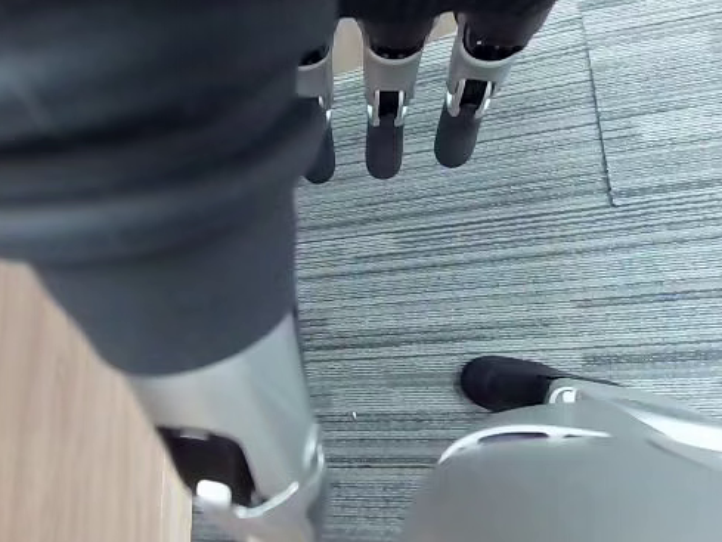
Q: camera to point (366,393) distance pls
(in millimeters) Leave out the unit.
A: 605
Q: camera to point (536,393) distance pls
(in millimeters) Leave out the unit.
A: 502
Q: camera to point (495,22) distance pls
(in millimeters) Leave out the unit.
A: 112
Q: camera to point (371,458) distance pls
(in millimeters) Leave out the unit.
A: 587
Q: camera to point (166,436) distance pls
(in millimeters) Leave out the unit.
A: 76
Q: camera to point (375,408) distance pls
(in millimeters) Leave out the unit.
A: 599
